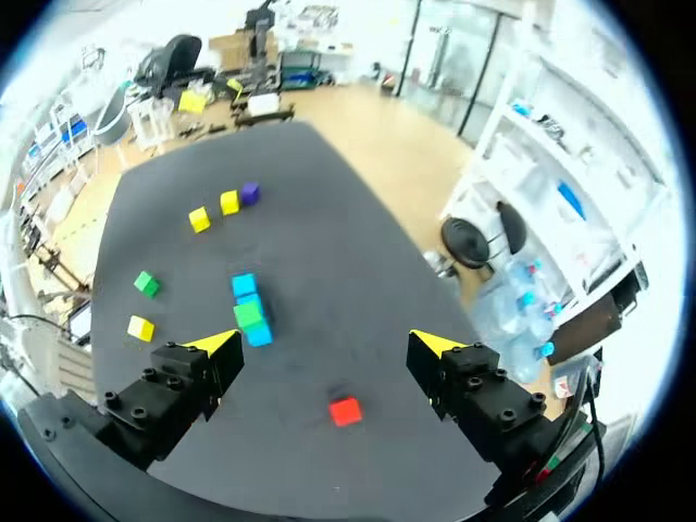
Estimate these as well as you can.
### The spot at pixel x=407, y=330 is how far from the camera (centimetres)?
The spot at pixel x=407, y=330 is at a depth of 34cm.

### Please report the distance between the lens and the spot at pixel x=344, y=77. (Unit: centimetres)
Seen from the camera, the spot at pixel x=344, y=77 lies at a depth of 324cm.

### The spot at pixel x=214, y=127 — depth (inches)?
Seen from the camera, the spot at pixel x=214, y=127 lies at a depth of 92in.

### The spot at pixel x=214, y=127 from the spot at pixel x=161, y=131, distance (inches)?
Taking depth into account, the spot at pixel x=214, y=127 and the spot at pixel x=161, y=131 are 31in apart.

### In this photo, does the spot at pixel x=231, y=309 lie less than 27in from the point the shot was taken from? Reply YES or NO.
YES

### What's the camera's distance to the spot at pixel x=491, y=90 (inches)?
The spot at pixel x=491, y=90 sits 71in from the camera.

